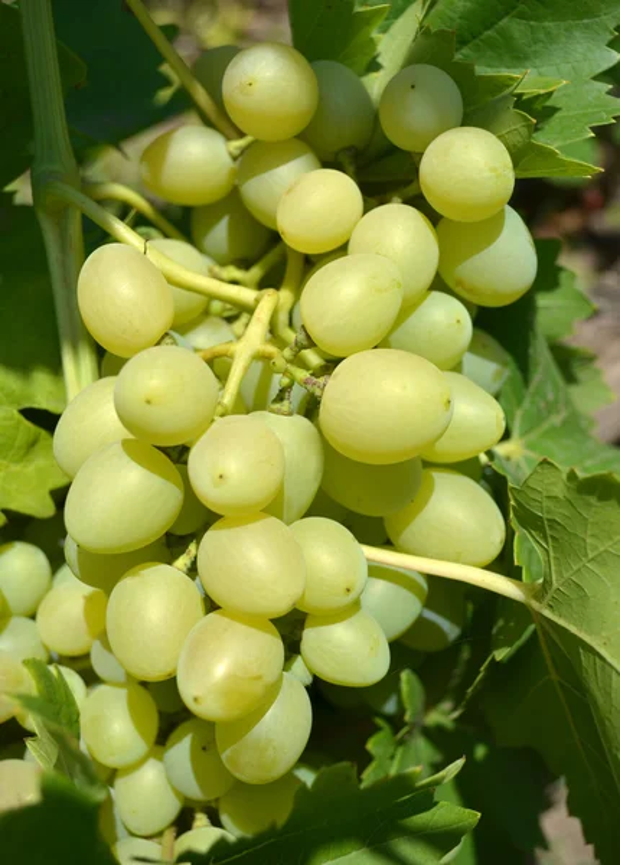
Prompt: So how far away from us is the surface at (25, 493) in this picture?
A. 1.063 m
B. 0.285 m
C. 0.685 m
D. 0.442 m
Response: B

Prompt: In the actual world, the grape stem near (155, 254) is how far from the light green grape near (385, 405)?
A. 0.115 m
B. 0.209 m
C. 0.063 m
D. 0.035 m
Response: C

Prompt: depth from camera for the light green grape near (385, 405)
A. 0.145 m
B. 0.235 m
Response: B

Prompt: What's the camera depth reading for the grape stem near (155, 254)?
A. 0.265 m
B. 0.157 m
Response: A

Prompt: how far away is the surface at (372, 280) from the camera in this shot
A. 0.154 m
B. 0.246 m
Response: B

